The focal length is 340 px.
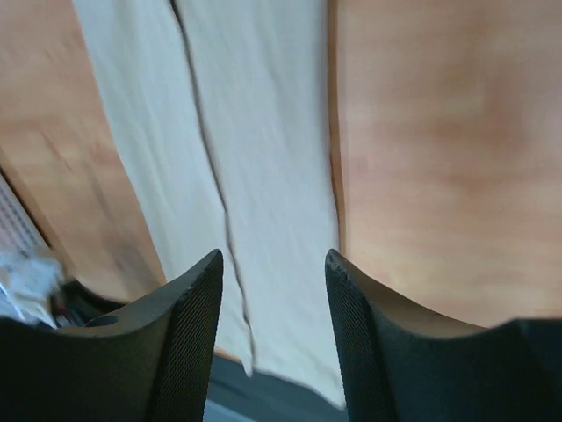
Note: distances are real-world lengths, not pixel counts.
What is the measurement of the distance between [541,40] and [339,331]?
0.155 m

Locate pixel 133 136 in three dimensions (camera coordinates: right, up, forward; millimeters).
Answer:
(-134, 68, 316)

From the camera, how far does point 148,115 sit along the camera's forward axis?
0.293 metres

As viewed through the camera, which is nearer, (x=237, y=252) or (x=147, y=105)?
(x=147, y=105)

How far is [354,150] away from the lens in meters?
0.218

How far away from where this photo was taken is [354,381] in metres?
0.096

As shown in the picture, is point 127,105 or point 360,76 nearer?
point 360,76

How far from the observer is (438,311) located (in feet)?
0.804

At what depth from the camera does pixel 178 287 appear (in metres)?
0.098

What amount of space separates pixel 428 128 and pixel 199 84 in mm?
161

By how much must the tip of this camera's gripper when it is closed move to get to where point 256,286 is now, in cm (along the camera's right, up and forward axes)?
(-1.9, -5.5, 18.5)

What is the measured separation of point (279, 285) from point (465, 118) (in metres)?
0.207

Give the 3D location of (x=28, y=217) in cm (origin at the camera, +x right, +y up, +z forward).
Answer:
(-38.0, -1.2, 51.3)

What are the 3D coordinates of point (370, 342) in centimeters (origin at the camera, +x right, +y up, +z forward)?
(2.2, -3.1, 8.0)

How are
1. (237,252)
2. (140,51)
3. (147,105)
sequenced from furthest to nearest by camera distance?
(237,252)
(147,105)
(140,51)

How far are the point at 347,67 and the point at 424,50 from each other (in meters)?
0.042

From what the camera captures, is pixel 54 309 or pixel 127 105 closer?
pixel 127 105

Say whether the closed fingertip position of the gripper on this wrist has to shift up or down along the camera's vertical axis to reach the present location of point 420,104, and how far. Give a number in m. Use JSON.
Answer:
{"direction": "up", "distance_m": 0.078}

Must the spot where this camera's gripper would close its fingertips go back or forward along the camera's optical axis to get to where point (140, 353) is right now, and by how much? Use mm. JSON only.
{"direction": "back", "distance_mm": 91}

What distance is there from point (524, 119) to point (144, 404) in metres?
0.198

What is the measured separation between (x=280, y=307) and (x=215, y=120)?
18.5 cm

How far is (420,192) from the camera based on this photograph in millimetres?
210

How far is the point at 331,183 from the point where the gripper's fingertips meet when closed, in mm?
104

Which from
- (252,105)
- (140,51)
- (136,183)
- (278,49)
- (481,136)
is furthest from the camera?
(136,183)

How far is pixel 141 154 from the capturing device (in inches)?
12.70

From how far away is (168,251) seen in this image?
14.91 inches

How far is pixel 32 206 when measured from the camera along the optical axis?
0.508 m
